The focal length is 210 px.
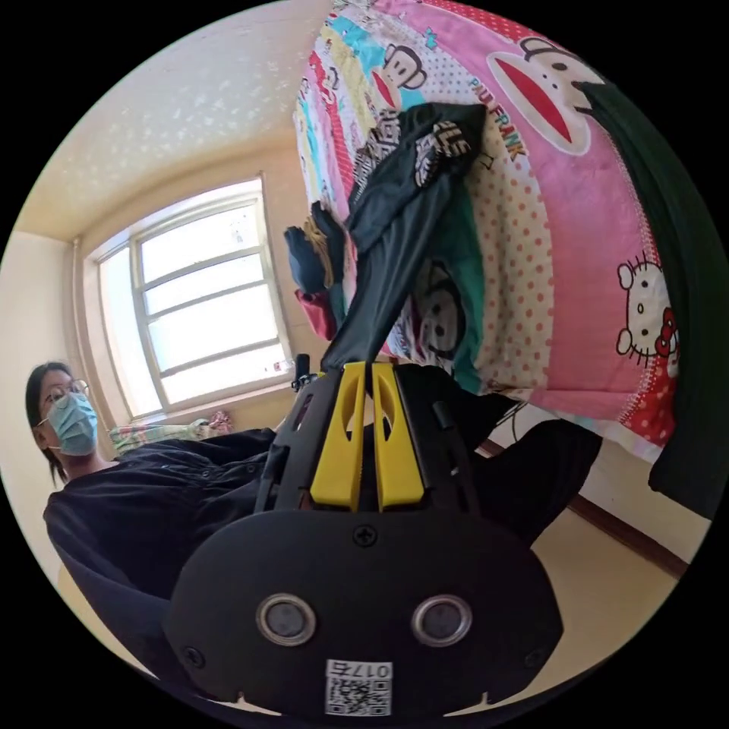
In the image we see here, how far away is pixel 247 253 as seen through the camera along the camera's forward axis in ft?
4.36

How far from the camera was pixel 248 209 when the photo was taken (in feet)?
4.07

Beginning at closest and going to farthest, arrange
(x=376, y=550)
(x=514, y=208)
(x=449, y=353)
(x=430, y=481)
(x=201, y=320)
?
(x=376, y=550) < (x=430, y=481) < (x=514, y=208) < (x=449, y=353) < (x=201, y=320)

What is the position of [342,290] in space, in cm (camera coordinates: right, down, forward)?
(-8.5, -31.0, 77.4)

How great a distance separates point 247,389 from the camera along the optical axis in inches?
60.89

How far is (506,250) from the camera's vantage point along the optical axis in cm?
17.7

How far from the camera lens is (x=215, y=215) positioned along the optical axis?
116.6 centimetres

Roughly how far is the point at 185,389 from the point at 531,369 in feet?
7.05

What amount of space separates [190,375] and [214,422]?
0.49m

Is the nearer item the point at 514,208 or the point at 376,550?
the point at 376,550

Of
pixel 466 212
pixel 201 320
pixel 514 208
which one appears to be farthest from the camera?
pixel 201 320

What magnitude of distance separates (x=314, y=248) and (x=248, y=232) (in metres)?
1.17

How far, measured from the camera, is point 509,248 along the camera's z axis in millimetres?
173

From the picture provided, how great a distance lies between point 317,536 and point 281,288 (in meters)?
1.54

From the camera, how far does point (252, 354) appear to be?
60.43 inches

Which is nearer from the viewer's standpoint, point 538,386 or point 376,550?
point 376,550

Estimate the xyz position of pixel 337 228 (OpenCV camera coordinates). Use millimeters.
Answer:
(-93, -482, 621)

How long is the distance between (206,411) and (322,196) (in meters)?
1.66

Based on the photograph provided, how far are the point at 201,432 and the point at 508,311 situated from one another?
71.79 inches

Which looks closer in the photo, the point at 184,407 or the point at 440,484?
the point at 440,484

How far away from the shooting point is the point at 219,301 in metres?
1.37

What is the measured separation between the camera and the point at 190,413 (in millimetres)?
1362

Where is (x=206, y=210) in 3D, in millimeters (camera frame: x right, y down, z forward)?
(-1249, -1267, 1095)
